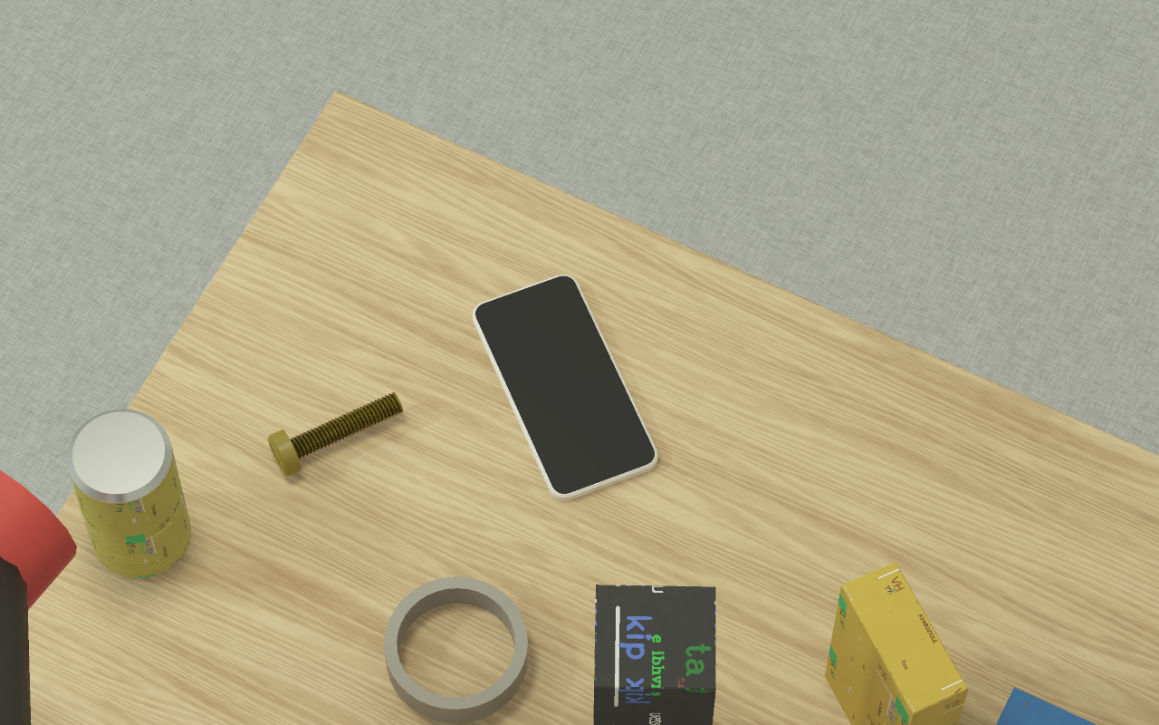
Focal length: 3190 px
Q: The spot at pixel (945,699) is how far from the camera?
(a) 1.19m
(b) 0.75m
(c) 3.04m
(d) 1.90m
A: d
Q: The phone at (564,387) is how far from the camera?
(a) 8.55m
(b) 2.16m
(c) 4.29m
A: b
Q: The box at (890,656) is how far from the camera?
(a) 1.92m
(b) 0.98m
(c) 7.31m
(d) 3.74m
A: a
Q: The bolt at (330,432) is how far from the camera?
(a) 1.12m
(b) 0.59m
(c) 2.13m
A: c
